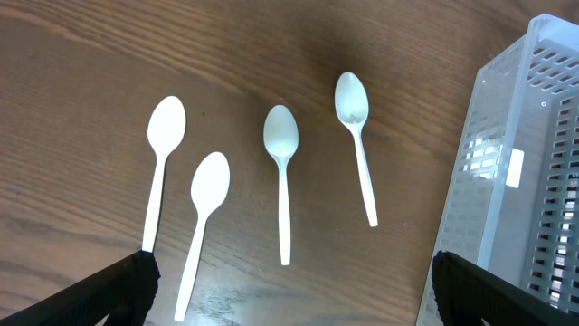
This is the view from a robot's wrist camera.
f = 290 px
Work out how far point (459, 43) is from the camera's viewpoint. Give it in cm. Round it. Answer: Point (459, 43) sits about 36 centimeters away.
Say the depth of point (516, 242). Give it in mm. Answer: I'd say 325 millimeters.
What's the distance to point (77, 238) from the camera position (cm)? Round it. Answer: I'd estimate 29 centimeters.
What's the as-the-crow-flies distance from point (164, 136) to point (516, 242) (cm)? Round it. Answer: About 40 centimeters apart.
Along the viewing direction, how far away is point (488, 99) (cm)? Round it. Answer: It's 31 centimeters away.
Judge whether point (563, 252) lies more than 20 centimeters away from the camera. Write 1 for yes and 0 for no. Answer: 1
